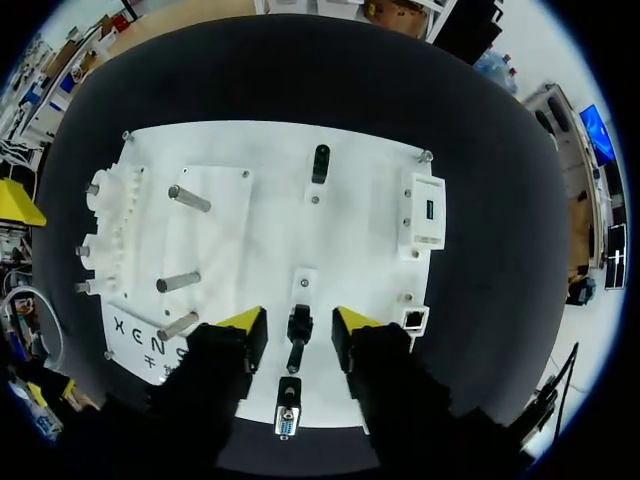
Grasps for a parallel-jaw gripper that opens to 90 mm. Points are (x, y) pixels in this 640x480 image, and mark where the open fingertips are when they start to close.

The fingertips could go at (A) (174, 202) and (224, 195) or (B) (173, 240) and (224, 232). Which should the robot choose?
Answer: A

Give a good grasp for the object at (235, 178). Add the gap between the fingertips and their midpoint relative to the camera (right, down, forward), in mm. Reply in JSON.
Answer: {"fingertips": [[193, 245], [206, 163]], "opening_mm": 56, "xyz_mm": [-72, -21, 125]}

